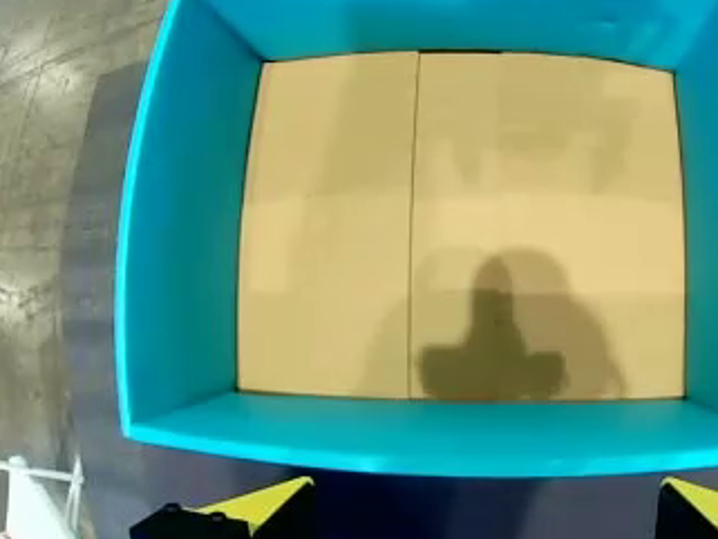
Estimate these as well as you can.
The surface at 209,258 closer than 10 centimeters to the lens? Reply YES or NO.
NO
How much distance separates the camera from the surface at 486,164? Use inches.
13.4 inches
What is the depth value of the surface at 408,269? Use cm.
34.8 centimeters
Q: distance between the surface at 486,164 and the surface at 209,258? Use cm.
21.9 centimeters
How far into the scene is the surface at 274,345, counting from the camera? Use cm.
37.2 centimeters
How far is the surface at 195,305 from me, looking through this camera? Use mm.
330 millimeters
